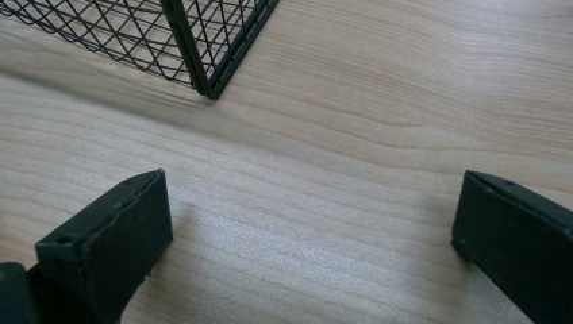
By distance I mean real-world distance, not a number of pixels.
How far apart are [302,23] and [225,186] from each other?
0.089 metres

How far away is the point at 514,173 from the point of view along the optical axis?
0.106m

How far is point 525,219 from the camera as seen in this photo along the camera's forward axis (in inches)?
2.44

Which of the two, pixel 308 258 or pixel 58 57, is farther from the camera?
pixel 58 57

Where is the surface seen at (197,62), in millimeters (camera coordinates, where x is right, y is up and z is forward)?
(-30, 34, 100)

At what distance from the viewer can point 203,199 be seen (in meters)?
0.102

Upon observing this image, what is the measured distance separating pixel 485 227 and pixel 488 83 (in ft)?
0.267

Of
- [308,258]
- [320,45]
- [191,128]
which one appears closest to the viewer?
[308,258]

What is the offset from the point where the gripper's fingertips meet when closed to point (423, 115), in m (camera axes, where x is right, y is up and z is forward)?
(0.046, 0.025, 0.005)

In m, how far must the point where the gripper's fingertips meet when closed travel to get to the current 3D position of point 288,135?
0.018

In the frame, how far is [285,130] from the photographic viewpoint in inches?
4.50

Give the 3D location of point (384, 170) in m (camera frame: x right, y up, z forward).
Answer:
(0.036, -0.003, 0.107)

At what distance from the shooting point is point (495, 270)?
7.1 centimetres

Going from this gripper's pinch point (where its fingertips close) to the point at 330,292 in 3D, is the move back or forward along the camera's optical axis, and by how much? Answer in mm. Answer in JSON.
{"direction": "back", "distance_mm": 24}

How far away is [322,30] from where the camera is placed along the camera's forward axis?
0.457ft

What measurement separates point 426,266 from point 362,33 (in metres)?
0.105

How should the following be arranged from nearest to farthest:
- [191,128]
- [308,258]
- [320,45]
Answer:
[308,258]
[191,128]
[320,45]

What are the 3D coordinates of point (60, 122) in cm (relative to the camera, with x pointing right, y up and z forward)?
(-9.0, 1.6, 11.6)

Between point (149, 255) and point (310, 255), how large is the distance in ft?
0.154

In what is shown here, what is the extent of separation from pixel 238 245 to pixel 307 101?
0.062 meters

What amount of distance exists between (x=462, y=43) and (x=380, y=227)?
0.326 ft

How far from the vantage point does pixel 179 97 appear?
121mm

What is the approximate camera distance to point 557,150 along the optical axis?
0.361 ft

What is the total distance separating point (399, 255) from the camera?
93 mm

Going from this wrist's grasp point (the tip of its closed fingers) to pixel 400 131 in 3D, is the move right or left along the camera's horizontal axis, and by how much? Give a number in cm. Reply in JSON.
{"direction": "right", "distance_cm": 3.6}

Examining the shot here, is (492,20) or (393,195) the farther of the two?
(492,20)
